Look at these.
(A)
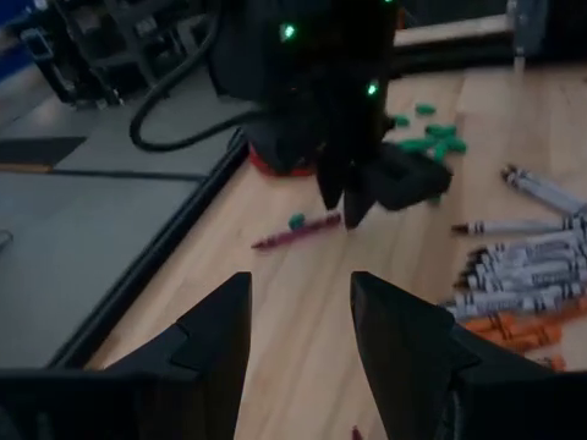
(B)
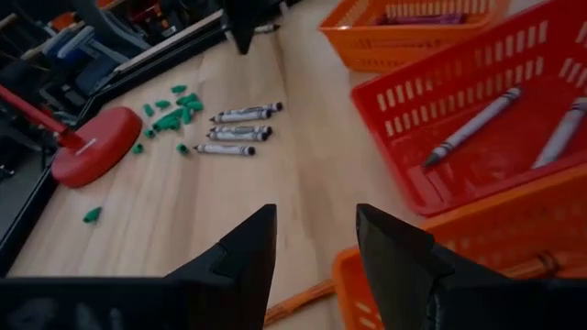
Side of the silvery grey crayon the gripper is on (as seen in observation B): left
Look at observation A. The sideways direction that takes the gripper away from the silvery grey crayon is left.
